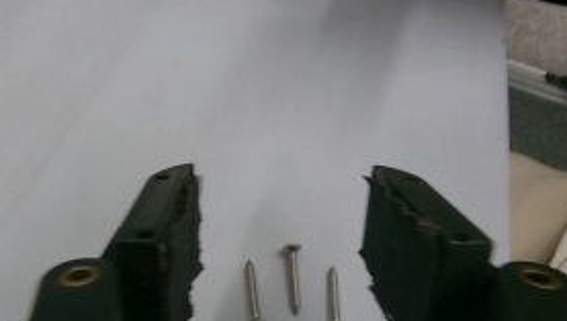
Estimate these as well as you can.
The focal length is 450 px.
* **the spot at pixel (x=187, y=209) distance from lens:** 9.0cm
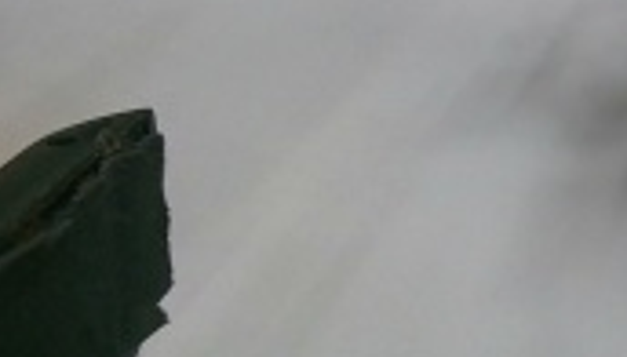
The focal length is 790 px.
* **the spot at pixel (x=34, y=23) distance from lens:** 42.7cm
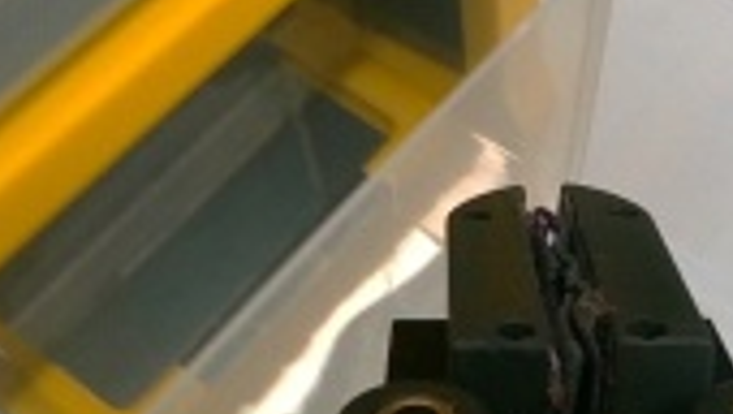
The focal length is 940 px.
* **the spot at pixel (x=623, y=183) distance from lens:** 20.4cm
